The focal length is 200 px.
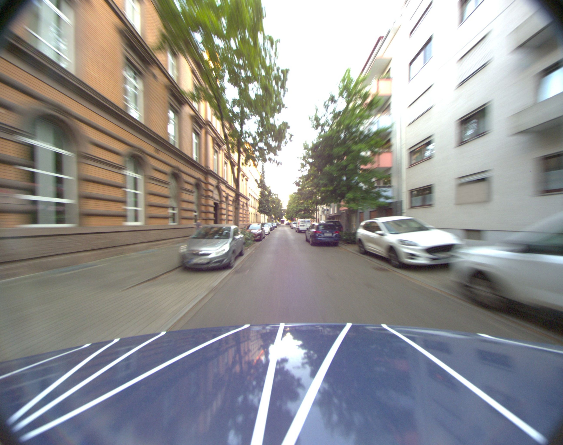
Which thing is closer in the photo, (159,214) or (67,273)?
(67,273)

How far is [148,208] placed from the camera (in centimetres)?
970

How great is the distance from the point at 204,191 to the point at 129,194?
7733 mm

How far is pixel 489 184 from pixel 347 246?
6.62 m

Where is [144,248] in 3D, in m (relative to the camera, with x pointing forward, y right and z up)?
(9.32, -6.50, -1.14)

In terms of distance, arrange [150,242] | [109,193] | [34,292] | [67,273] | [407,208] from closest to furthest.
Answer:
[34,292]
[67,273]
[109,193]
[150,242]
[407,208]

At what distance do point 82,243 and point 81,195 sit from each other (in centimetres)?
157

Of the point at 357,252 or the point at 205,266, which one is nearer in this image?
the point at 205,266

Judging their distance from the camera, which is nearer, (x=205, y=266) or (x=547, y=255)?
(x=547, y=255)

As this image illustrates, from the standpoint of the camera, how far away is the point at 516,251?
288 cm

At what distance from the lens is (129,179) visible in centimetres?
901

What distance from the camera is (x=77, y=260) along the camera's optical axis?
20.7ft

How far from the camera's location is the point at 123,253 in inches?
317

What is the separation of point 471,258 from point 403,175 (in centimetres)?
1183

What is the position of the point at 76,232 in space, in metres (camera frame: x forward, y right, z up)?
(6.27, -6.53, -0.24)

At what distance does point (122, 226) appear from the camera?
825 centimetres

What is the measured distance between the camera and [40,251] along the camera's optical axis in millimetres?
5352

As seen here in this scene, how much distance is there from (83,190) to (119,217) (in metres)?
1.57

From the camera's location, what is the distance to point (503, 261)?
10.2 ft

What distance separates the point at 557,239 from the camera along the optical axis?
99.3 inches

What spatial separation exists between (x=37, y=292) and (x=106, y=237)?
10.9 feet

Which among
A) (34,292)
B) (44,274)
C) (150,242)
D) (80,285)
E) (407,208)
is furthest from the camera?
(407,208)

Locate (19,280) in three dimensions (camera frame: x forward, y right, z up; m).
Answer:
(4.91, -6.53, -1.38)
